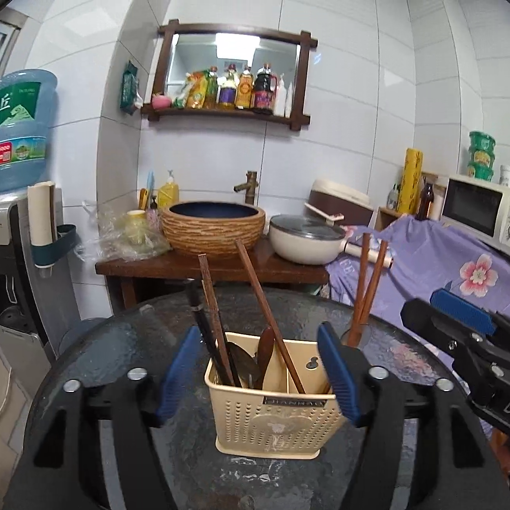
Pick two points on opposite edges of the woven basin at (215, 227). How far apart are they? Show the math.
Physical size ~ 35.6 cm
Edges: (160, 228), (262, 231)
Size in the image = sqrt((262 - 160)**2 + (231 - 228)**2) = 102 px
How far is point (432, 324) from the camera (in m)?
0.099
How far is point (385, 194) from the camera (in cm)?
120.5
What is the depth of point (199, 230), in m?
0.711
